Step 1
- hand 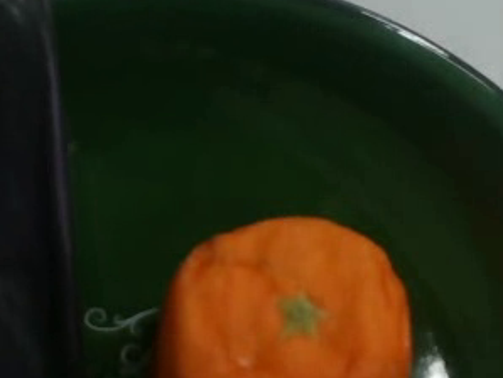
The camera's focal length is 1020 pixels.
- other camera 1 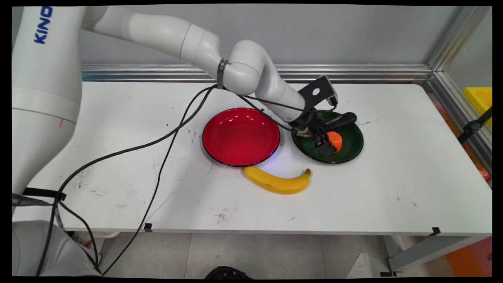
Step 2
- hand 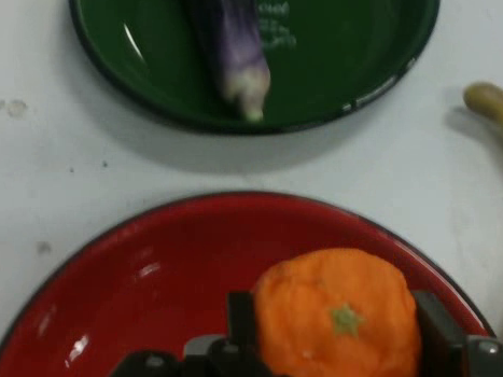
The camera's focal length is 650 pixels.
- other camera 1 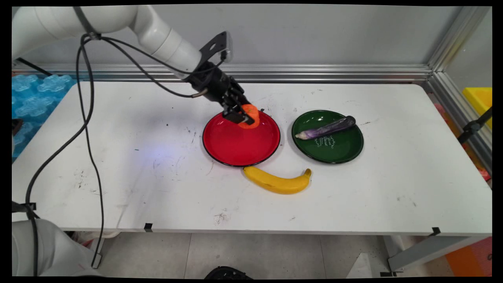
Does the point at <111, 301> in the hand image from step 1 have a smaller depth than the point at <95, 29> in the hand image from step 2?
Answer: Yes
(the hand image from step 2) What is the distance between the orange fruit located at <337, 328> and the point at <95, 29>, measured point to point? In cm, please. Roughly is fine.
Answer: About 28 centimetres
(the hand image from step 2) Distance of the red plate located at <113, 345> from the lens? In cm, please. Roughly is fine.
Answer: About 32 centimetres
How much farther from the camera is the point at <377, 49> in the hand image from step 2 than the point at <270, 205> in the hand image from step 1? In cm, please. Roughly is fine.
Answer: 14 centimetres
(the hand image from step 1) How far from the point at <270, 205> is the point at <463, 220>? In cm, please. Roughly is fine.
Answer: About 5 centimetres
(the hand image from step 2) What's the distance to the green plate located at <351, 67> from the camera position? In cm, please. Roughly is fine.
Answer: About 40 centimetres
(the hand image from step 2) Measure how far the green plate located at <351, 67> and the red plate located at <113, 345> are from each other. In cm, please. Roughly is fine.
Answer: About 22 centimetres
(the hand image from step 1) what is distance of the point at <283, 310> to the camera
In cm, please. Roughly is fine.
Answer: About 20 centimetres
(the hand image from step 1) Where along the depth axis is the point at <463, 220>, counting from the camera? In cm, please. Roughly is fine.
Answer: About 25 centimetres
